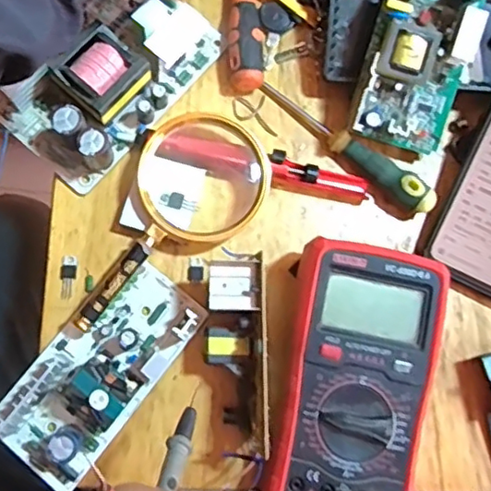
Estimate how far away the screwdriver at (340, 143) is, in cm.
43.5
